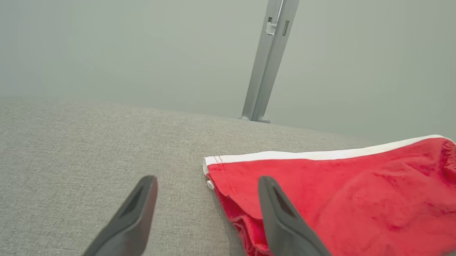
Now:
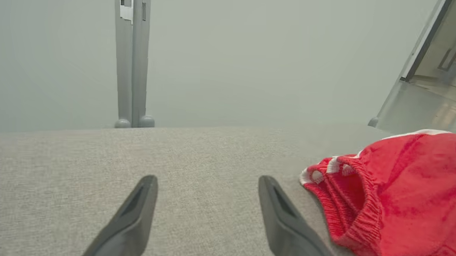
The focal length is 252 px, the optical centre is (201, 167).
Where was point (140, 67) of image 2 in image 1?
[270, 75]
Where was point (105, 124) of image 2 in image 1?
[229, 119]
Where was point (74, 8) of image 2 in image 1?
[231, 24]
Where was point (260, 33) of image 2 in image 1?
[395, 53]
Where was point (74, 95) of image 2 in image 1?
[212, 92]
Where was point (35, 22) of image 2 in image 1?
[199, 33]
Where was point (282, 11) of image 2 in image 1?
[424, 33]
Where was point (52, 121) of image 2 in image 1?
[190, 111]
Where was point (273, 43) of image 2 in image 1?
[408, 64]
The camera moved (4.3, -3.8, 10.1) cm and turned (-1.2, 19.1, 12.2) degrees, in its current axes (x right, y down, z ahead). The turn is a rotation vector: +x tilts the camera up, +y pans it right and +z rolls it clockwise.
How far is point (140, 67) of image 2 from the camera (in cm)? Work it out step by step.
Match in image 1: (270, 75)
Lens distortion: small
Without the rotation = (270, 75) rotated by (1.2, -19.1, -12.2) degrees = (164, 68)
Shift in x = 164 - 140 = 24 px
Pixels from centre = 164 - 201 = -37 px
Depth = (focal length · move right - pixels from centre · move ahead) / shift = (252 · 4.3 - (-37) · 10.1) / 24 = (1083.6 - (-373.7)) / 24 = 1457.3 / 24 = 60.7 cm
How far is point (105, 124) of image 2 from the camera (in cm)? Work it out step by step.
Match in image 1: (229, 119)
Lens distortion: small
Without the rotation = (229, 119) rotated by (1.2, -19.1, -12.2) degrees = (133, 116)
Shift in x = 133 - 105 = 28 px
Pixels from centre = 133 - 201 = -68 px
Depth = (focal length · move right - pixels from centre · move ahead) / shift = (252 · 4.3 - (-68) · 10.1) / 28 = (1083.6 - (-686.8)) / 28 = 1770.4 / 28 = 63.2 cm
